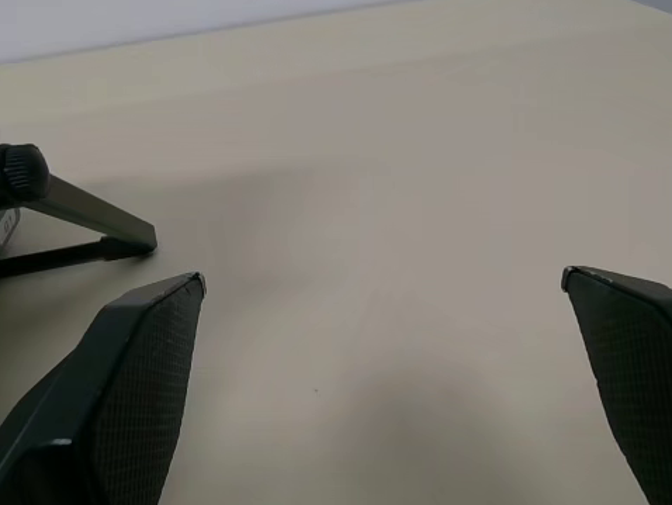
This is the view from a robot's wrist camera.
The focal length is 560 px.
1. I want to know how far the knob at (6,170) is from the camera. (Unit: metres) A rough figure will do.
It's 0.12 m away.
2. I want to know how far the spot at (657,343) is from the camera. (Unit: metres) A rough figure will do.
It's 0.08 m away.
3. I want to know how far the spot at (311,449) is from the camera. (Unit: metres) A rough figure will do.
It's 0.15 m away.
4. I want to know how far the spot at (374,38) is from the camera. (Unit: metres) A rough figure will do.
It's 0.41 m away.
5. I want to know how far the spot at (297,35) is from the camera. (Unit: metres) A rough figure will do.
It's 0.43 m away.
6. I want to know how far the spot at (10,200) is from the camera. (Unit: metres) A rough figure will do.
It's 0.12 m away.
